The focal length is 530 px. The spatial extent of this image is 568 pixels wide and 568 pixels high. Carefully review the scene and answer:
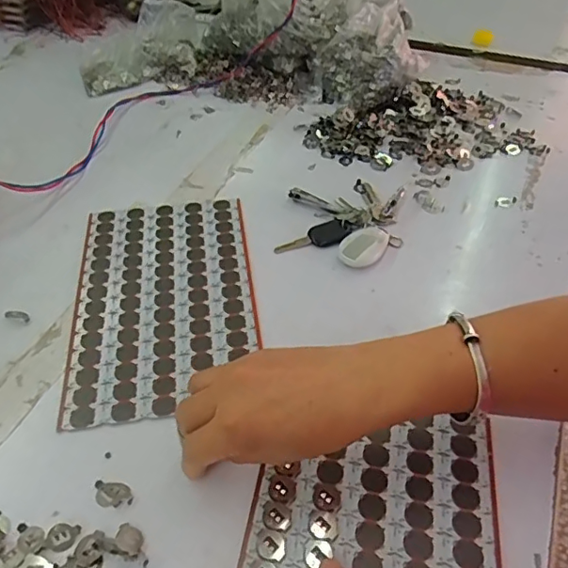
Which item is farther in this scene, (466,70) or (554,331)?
(466,70)

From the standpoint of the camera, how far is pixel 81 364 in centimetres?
42.5

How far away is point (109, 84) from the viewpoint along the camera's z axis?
744 mm

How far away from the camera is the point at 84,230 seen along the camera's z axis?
540mm

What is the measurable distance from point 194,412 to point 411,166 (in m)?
0.41

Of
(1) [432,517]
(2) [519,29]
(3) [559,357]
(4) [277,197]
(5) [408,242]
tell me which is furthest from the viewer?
(2) [519,29]

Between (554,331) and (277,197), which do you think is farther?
(277,197)

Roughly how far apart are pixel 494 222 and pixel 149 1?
0.59m

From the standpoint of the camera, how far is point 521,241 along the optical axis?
0.52 metres

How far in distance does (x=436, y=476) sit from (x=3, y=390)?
330mm

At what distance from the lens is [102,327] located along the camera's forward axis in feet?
1.48

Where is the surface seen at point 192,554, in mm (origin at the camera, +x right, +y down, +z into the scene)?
(-57, 168, 329)

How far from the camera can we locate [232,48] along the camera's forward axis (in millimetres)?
754

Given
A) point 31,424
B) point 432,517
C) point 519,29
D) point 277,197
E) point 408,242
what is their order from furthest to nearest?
point 519,29 → point 277,197 → point 408,242 → point 31,424 → point 432,517

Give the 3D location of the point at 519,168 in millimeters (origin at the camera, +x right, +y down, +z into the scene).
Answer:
(268, -131, 603)

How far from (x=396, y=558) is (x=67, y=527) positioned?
0.682ft

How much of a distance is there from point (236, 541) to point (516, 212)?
420mm

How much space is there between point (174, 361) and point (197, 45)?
0.56 metres

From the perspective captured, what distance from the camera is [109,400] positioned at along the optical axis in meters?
0.40

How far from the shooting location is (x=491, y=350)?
30.9 centimetres

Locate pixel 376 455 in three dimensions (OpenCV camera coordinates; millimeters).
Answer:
(65, 120, 371)

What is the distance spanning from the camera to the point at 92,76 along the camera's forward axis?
758mm
